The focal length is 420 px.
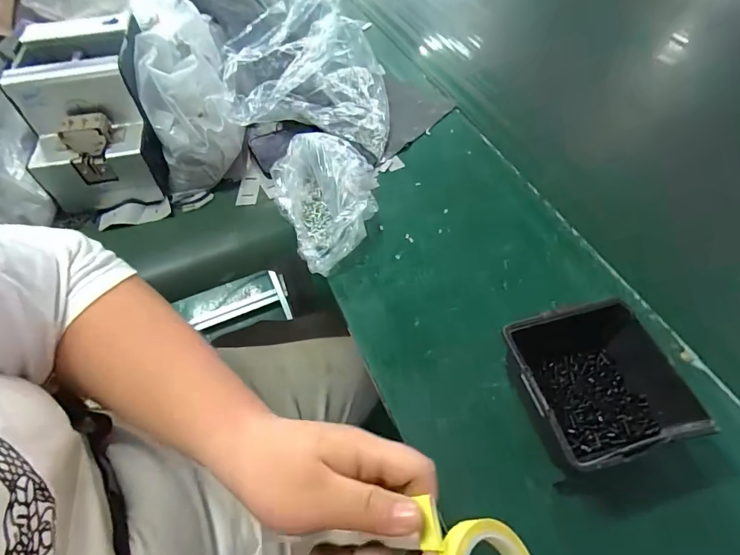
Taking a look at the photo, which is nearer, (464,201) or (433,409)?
(433,409)

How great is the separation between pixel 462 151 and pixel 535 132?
1618 mm

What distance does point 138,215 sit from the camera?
0.51 m

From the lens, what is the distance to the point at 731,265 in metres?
0.71

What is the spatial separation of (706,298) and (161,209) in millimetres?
844

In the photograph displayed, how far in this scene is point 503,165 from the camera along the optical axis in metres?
0.56

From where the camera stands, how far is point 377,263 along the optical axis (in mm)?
466

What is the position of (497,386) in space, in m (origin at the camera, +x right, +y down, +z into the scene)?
(0.116, 0.100, 0.395)

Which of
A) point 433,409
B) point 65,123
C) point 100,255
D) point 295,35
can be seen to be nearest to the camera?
point 100,255

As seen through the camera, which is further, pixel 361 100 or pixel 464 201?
pixel 361 100

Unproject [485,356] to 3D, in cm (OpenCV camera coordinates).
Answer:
(11.1, 7.7, 41.3)

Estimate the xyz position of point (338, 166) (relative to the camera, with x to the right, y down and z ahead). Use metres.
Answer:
(-0.038, -0.130, 0.488)

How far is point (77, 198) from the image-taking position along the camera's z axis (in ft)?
1.59

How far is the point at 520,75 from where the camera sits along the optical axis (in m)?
1.76

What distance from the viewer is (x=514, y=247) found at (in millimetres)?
484

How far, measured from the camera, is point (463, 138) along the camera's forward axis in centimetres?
58.7

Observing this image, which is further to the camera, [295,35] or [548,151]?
[548,151]

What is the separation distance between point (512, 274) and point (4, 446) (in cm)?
43.8

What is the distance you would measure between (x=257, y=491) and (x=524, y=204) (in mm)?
433

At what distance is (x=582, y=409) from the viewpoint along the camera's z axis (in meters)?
0.37

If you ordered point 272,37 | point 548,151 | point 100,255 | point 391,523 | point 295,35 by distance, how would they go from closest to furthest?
point 391,523
point 100,255
point 272,37
point 295,35
point 548,151

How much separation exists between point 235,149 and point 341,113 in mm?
158

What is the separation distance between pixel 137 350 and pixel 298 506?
0.524ft
